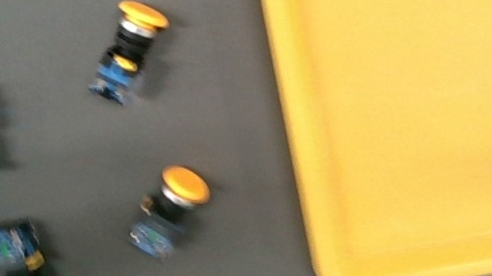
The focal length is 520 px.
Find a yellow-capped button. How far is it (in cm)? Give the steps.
Location: (180, 178)
Edges: (165, 170), (208, 198)
Size in pixels = √((208 - 165)² + (198 - 170)²) = 51 px
True size ≈ 4.5 cm
Depth = focal length × true size / size in pixels = 520 × 4.5 / 51 = 45.9 cm
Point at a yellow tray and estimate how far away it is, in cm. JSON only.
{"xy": [443, 12], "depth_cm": 42.7}
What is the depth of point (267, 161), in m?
0.467
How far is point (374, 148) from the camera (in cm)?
45.9
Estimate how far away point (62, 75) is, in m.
0.448
